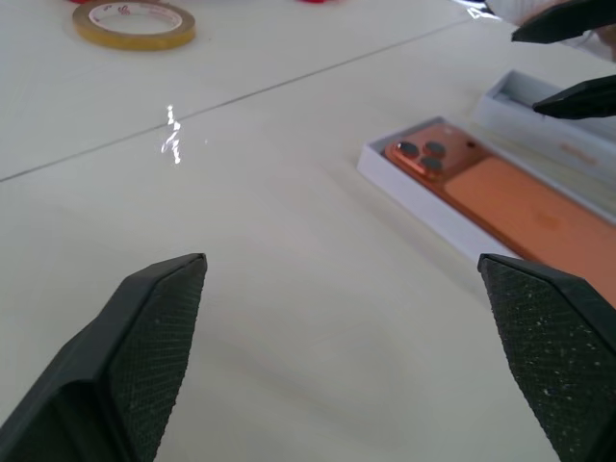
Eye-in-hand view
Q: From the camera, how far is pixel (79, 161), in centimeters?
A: Approximately 22.6 centimeters
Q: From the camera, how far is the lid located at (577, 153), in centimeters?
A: Approximately 31.1 centimeters
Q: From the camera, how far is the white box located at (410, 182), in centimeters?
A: Approximately 23.4 centimeters
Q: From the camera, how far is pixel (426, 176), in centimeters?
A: Approximately 23.5 centimeters
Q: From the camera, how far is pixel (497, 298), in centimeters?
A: Approximately 9.3 centimeters
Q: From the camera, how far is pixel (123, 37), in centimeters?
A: Approximately 33.2 centimeters
